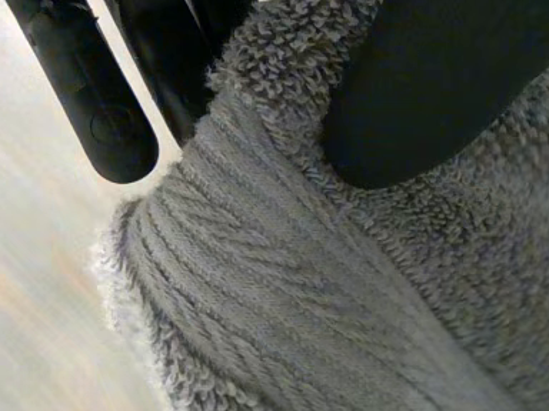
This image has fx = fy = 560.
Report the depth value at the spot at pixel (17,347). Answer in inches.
20.1 in
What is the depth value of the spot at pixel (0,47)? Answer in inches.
21.2 in
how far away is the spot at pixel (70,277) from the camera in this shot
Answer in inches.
20.6 in
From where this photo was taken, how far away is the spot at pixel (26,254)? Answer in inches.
20.5 in
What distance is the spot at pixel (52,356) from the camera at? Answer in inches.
20.2 in
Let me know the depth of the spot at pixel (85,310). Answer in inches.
20.5 in
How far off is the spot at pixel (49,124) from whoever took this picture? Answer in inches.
21.1 in
